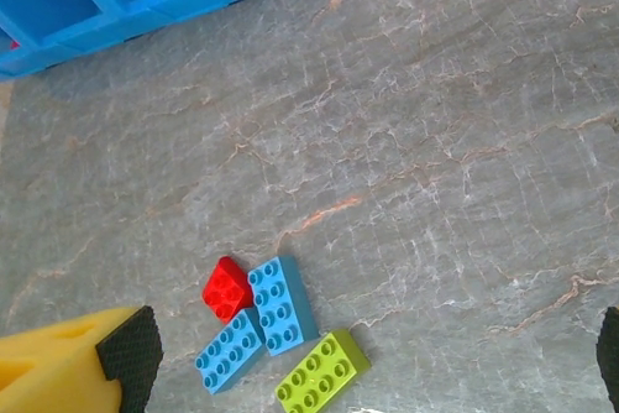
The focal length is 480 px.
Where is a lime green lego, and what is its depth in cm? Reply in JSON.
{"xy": [336, 361], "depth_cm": 31.6}
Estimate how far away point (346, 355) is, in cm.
31.3
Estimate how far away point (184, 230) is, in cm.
43.7
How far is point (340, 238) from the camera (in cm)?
35.5
